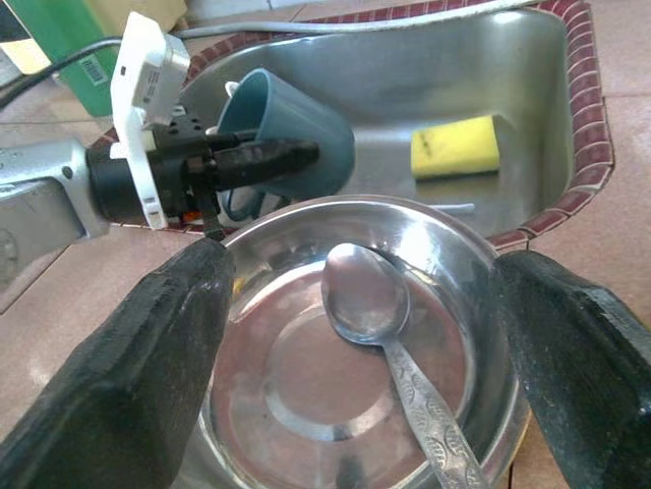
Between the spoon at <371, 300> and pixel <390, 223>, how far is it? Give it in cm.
3.7 centimetres.
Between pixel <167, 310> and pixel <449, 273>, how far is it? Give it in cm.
13.0 centimetres.
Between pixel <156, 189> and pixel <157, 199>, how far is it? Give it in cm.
0.5 centimetres.
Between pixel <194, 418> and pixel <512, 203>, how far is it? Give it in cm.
38.3 centimetres.
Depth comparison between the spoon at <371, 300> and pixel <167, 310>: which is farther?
The spoon at <371, 300>.
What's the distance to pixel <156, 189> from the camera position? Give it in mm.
234 millimetres.
